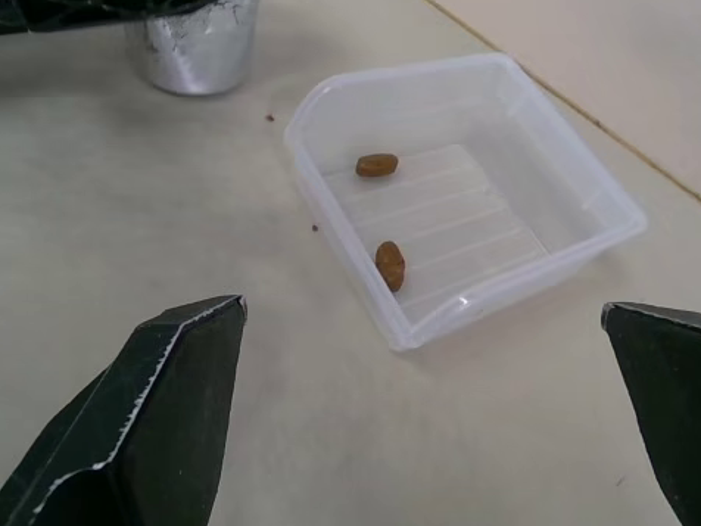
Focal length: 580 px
1. Guess how far pixel [547, 168] is from the lens. In metres, please. Just the number.
0.274
2. Between pixel [181, 233] and pixel [167, 2], which is further from where the shot was taken?
pixel [181, 233]
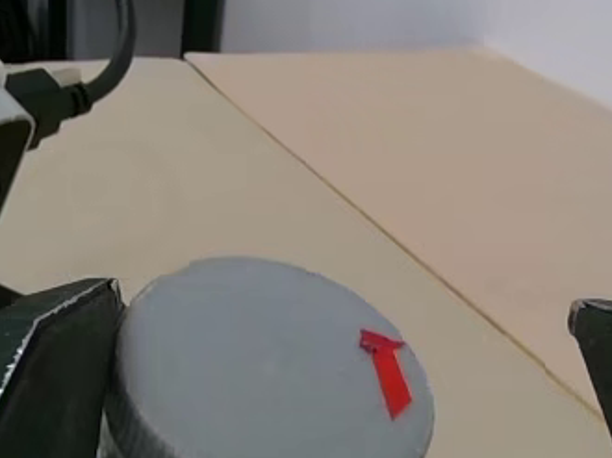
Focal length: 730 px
3. Guess how far pixel [468, 306] is from the lens. In metres, please. Just the number.
0.400
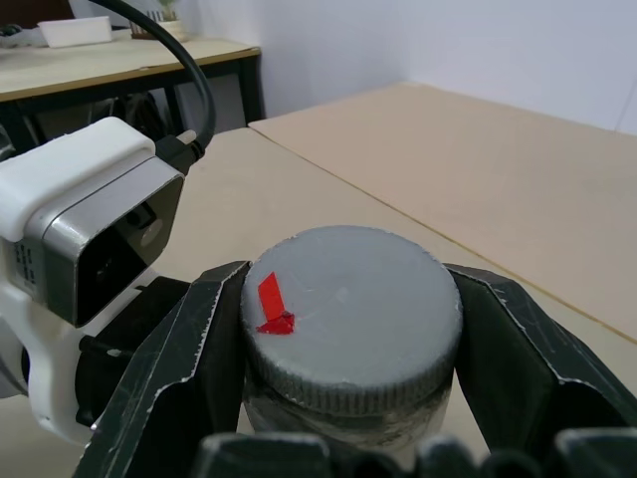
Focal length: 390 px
4. Guess how far pixel [68, 290] is from the lens. In metres, please. Just the number.
0.102
